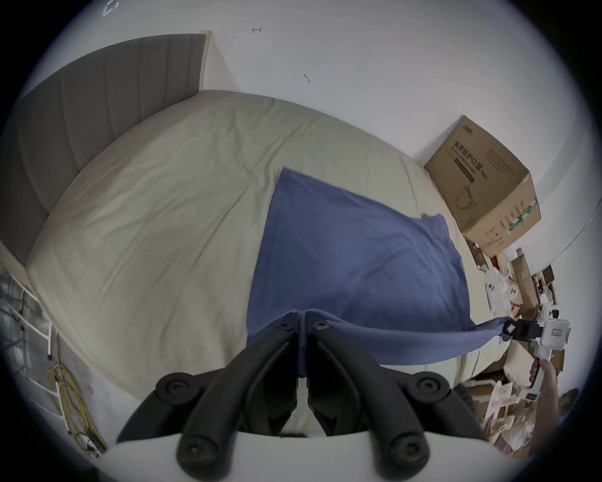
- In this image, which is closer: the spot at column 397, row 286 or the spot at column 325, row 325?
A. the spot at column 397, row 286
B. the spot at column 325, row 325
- B. the spot at column 325, row 325
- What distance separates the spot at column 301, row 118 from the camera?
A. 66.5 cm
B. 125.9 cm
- A. 66.5 cm
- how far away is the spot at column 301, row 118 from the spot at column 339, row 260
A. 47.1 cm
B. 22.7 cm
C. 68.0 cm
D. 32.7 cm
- C. 68.0 cm
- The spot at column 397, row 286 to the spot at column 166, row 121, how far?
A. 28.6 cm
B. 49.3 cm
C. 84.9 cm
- C. 84.9 cm
